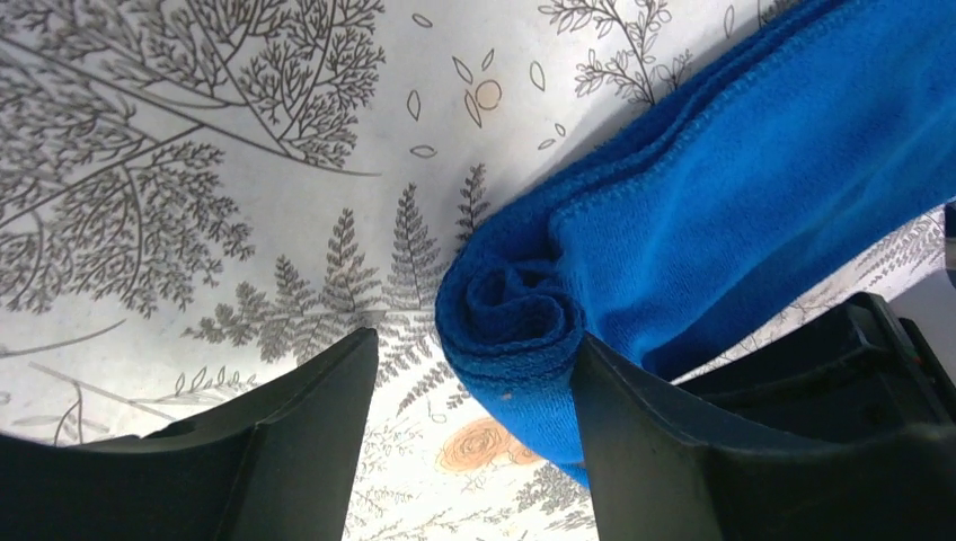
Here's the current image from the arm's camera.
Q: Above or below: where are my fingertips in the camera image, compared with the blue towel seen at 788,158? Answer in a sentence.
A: In the camera image, the fingertips are below the blue towel seen at 788,158.
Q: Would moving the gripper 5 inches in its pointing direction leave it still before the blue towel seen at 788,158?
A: Nope
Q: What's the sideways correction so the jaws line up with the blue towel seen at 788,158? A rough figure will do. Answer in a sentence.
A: The lateral shift required before the jaws line up with the blue towel seen at 788,158 is 4 inches right.
